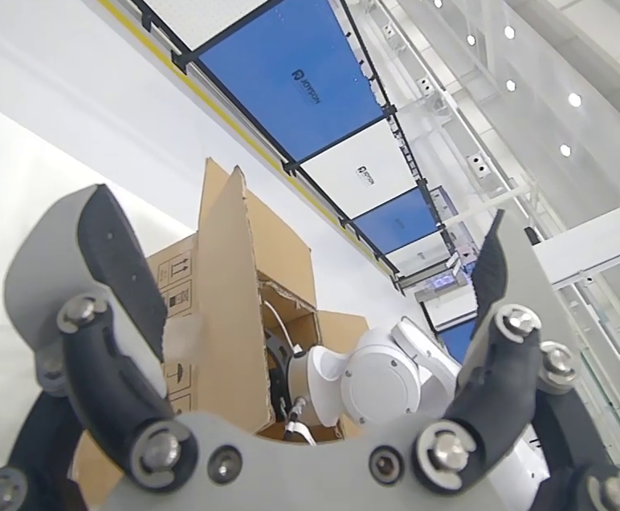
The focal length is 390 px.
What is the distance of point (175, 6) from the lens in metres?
2.040

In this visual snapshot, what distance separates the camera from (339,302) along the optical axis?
3.412 metres

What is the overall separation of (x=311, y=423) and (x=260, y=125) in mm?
2908

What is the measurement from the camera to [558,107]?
7285 millimetres

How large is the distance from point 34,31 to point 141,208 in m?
1.369

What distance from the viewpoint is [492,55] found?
25.750 ft

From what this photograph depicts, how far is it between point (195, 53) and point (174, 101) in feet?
1.472

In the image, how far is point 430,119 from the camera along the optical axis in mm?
7690

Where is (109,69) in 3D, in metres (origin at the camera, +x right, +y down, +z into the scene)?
(-0.976, -0.895, 1.715)

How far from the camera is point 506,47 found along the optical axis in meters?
7.595

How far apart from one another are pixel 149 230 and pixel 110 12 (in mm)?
1967

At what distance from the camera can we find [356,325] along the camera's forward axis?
71.7 centimetres

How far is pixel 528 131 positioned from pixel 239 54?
7.641 m

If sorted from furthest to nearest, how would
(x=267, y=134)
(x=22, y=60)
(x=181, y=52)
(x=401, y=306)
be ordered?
(x=401, y=306) > (x=267, y=134) > (x=181, y=52) > (x=22, y=60)

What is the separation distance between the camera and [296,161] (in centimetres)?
348.7

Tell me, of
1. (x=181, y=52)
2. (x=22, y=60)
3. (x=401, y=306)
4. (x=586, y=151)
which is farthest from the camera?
(x=586, y=151)

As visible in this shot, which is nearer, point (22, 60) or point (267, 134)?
point (22, 60)

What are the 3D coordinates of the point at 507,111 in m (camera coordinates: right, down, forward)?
(4.349, -3.119, 8.012)

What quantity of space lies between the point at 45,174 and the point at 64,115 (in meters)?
1.167

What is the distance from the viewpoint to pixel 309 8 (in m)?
2.249

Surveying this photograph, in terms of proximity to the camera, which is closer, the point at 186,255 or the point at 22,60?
the point at 186,255

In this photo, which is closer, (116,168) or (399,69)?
(116,168)

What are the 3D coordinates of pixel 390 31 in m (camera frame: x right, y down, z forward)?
(1.771, -4.843, 7.705)
